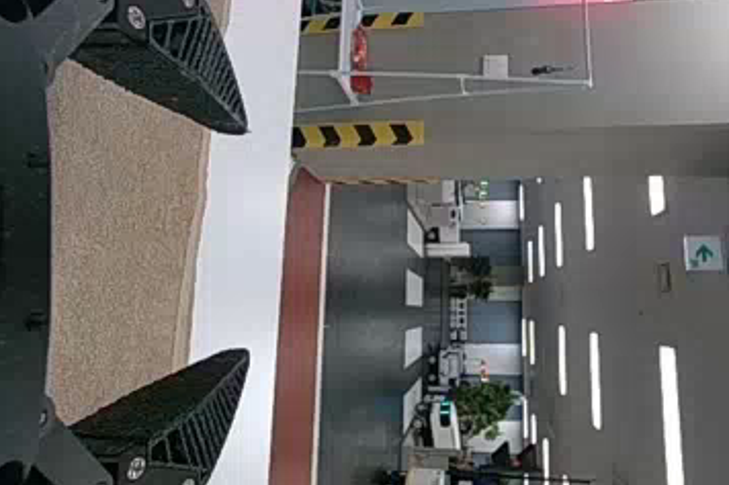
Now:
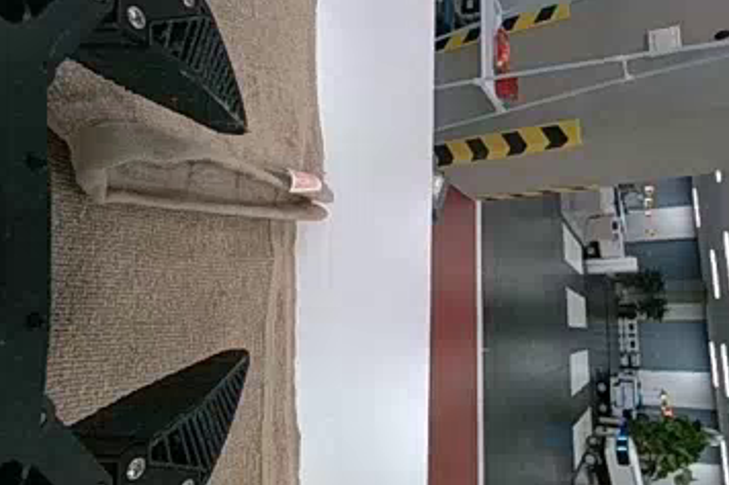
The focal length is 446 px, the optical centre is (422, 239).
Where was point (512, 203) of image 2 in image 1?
[362, 188]
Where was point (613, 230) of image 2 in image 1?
[451, 218]
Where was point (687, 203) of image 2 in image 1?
[514, 198]
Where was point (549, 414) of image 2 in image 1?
[383, 385]
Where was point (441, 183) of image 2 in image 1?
[293, 165]
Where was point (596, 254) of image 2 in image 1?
[436, 239]
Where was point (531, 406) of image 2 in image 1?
[367, 378]
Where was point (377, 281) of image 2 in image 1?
[243, 271]
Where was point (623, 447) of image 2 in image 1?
[446, 410]
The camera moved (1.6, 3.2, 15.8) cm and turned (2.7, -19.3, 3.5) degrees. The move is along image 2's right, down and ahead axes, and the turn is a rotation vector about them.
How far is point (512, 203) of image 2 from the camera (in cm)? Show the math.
In image 1: (362, 188)
Lens distortion: small
Without the rotation = (362, 188) rotated by (-2.7, 19.3, -3.5) degrees = (511, 208)
Disparity in y = 208 - 203 = 5 px, too small to triangulate
Estimated depth ~ 407.9 cm
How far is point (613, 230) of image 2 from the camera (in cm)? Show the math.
In image 1: (451, 218)
Lens distortion: small
Without the rotation = (451, 218) rotated by (-2.7, 19.3, -3.5) degrees = (610, 232)
Disparity in x = 610 - 613 = -3 px, too small to triangulate
Estimated depth ~ 838.2 cm
